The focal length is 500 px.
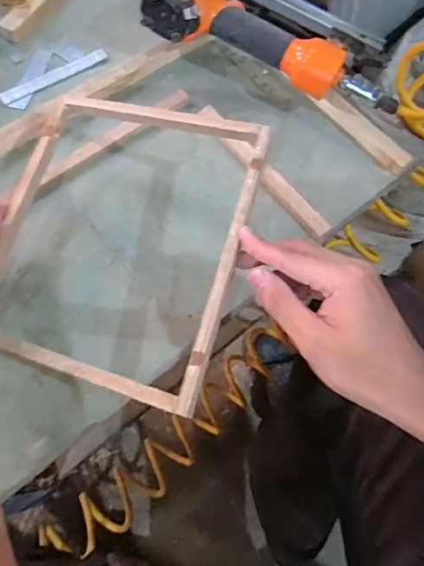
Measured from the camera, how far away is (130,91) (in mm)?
495

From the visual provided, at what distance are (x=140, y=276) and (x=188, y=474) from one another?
49.5 cm

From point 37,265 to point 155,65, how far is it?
0.235 m

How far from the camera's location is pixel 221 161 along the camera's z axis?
1.516ft

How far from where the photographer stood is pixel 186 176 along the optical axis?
459mm

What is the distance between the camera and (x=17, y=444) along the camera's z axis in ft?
1.251

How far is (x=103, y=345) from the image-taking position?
15.93 inches

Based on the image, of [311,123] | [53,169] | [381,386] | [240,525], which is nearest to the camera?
[381,386]

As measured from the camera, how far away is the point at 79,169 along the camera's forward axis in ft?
1.474

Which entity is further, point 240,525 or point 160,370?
point 240,525

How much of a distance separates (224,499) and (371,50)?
666mm

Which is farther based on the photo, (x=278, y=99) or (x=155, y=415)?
(x=155, y=415)

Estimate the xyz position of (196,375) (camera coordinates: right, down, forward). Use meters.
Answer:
(-0.010, 0.056, 0.331)

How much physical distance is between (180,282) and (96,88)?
0.693ft

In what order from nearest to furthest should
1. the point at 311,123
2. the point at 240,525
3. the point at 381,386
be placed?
the point at 381,386
the point at 311,123
the point at 240,525

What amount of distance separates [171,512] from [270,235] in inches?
21.41

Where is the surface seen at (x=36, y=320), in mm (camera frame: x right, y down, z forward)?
(-141, 28, 409)

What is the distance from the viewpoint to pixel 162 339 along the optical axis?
0.408 m

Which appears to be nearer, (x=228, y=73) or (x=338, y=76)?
(x=338, y=76)

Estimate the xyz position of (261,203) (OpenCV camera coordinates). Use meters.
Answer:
(0.045, -0.074, 0.447)

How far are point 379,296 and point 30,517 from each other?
0.705 m

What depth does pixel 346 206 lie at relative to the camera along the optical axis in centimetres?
45.8

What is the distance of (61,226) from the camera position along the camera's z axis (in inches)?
17.08
